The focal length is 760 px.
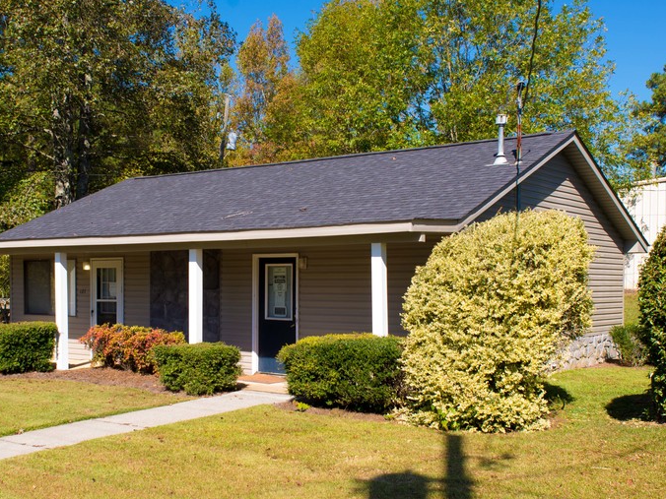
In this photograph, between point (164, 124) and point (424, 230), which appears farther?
point (164, 124)

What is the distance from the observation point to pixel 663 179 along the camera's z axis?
27585mm

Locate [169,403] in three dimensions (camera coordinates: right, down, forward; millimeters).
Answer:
(-2328, 2195, 11019)

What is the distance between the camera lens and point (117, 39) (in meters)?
21.1

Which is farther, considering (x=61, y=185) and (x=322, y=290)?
(x=61, y=185)

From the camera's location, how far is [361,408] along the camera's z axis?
9894 millimetres

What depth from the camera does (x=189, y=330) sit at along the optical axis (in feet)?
43.6

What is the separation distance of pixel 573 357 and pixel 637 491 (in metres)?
8.47

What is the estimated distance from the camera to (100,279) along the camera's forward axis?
16.7 m

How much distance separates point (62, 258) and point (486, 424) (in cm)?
960

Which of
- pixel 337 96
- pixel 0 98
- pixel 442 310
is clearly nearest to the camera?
pixel 442 310

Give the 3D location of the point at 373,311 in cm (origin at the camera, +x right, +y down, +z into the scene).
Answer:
(54, 81, 996)

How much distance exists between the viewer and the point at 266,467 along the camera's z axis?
7.18 m

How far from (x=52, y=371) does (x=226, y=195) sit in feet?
15.4

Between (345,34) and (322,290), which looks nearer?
(322,290)

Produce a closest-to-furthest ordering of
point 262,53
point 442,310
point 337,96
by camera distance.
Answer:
point 442,310, point 337,96, point 262,53

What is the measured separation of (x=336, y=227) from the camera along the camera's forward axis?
10524 millimetres

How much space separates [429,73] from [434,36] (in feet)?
4.78

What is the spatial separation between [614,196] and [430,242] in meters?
5.00

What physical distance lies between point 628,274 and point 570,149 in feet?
55.9

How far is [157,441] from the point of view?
8348 millimetres

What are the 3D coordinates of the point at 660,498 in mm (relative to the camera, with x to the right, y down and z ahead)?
(2469, 1876, 5690)

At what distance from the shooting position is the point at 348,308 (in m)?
12.5
